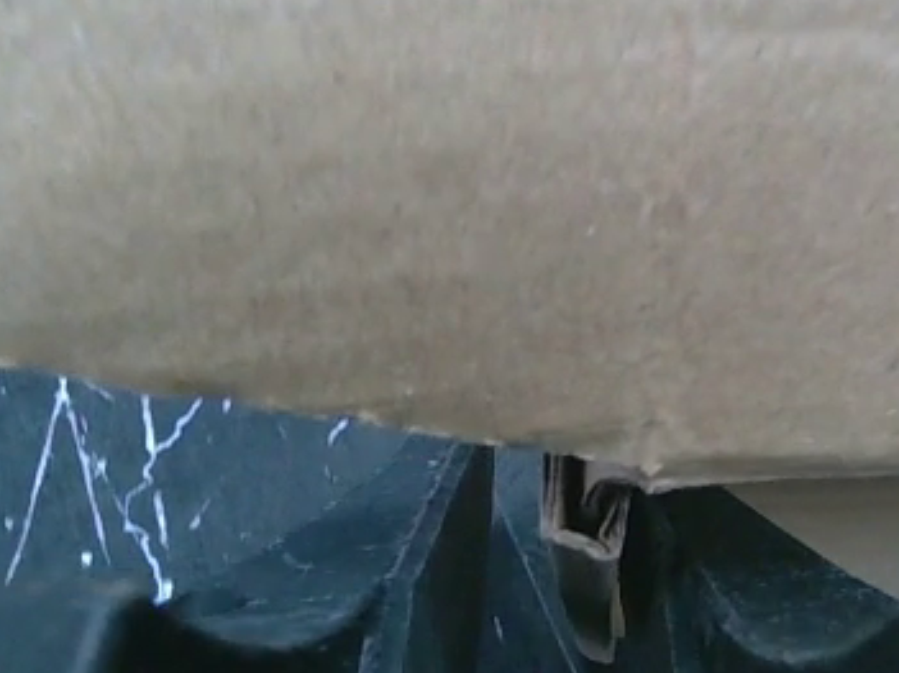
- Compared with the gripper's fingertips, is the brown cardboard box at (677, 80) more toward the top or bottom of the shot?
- top
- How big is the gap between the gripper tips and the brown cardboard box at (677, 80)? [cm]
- 9.5 centimeters
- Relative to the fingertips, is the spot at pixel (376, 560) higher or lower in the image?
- lower
